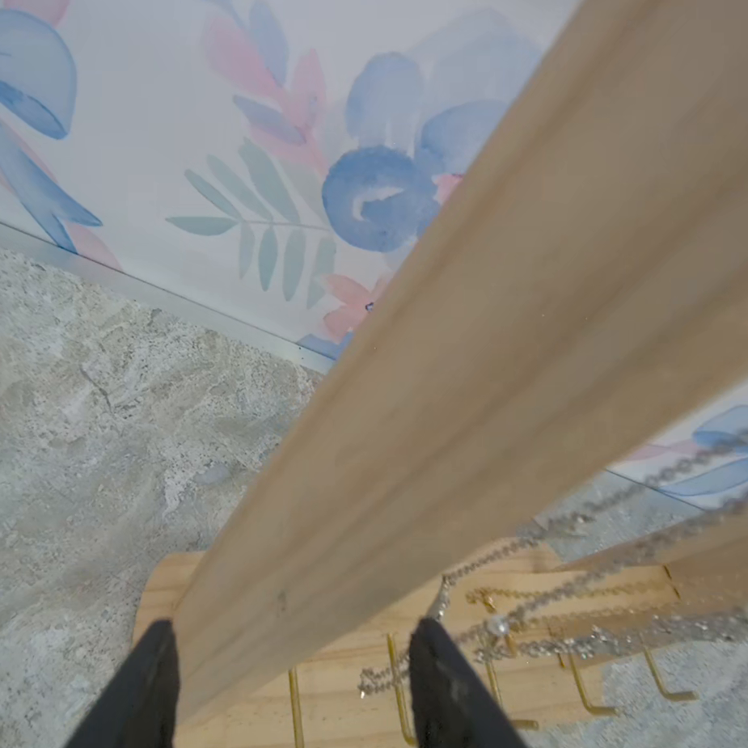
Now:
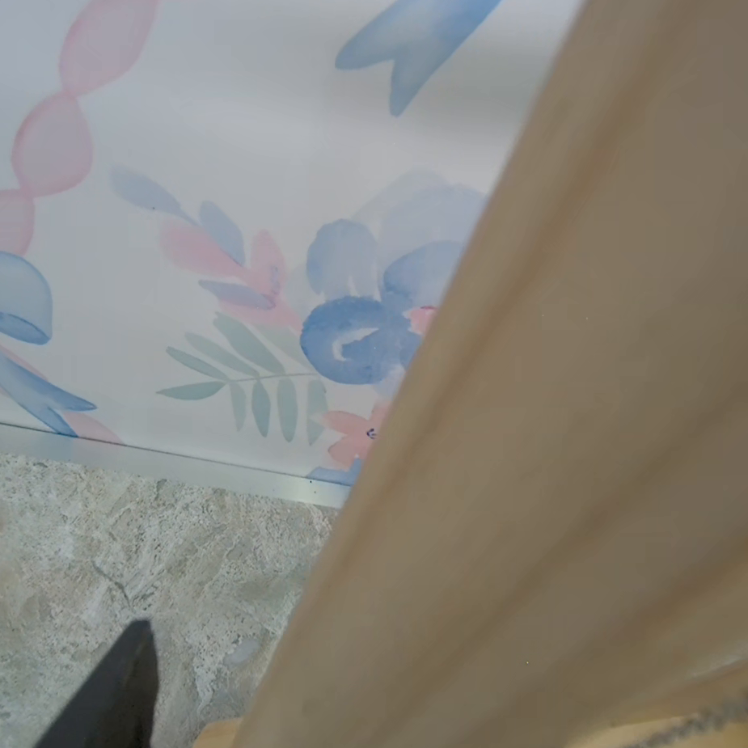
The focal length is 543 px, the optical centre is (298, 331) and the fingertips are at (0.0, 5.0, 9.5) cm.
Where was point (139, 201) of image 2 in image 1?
out of view
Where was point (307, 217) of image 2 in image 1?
[362, 41]
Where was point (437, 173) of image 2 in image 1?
[503, 16]
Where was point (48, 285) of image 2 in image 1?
[76, 67]
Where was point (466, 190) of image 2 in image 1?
[527, 43]
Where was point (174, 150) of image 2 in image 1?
out of view
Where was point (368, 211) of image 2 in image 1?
[424, 48]
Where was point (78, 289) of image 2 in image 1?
[106, 79]
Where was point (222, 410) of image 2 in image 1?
[229, 252]
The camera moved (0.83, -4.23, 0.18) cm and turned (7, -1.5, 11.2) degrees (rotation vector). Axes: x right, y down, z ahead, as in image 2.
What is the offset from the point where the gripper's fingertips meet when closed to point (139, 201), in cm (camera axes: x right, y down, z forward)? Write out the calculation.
Match in image 1: out of view, so can't triangulate
Estimated depth ≈ 24.1 cm
Right of the camera ≈ -7.0 cm
Down from the camera ≈ -5.4 cm
From the fingertips = (right, down, depth) - fingertips = (-7.0, -5.4, 24.1) - (0.0, 5.0, 9.5) = (-7.0, -10.4, 14.6) cm
Is that point where the fingertips would close? no
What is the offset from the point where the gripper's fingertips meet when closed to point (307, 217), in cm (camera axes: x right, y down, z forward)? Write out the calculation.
Match in image 1: (362, 41)
Lens distortion: small, but non-square pixels can throw off triangulation
Estimated depth ≈ 24.0 cm
Right of the camera ≈ 0.4 cm
Down from the camera ≈ -4.7 cm
From the fingertips = (right, down, depth) - fingertips = (0.4, -4.7, 24.0) - (0.0, 5.0, 9.5) = (0.4, -9.7, 14.5) cm
Is that point where the fingertips would close? no
